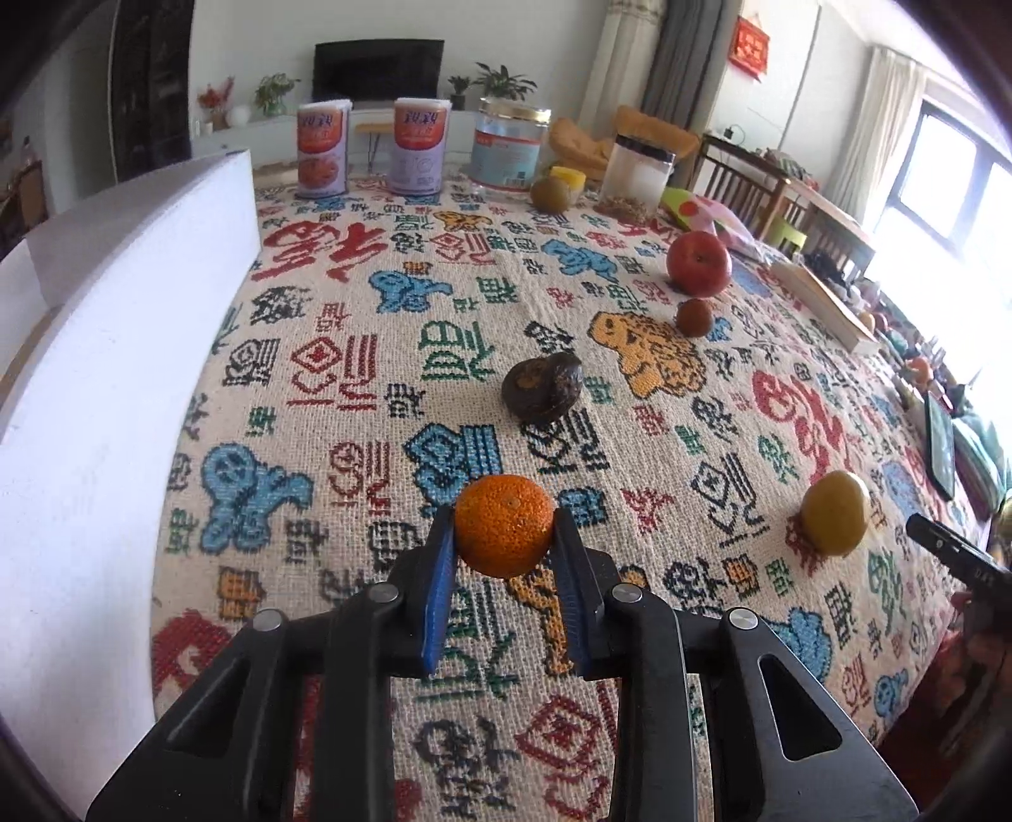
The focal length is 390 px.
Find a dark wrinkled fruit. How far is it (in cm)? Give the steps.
Location: (543, 388)
Opposite edges: (503, 400), (584, 381)
Size in the image = sqrt((584 - 503)**2 + (400 - 381)**2) = 83 px
Actual size ~ 4.2 cm
Distance = focal length * actual size / size in the image = 390 * 4.2 / 83 = 19.7 cm
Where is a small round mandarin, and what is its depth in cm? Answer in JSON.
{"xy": [505, 527], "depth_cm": 10.7}
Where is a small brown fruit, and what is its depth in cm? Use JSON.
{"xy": [694, 317], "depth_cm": 27.7}
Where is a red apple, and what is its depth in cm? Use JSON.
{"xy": [699, 263], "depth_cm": 31.2}
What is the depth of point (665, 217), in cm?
52.8
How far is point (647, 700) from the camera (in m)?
0.047
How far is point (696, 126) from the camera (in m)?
1.713
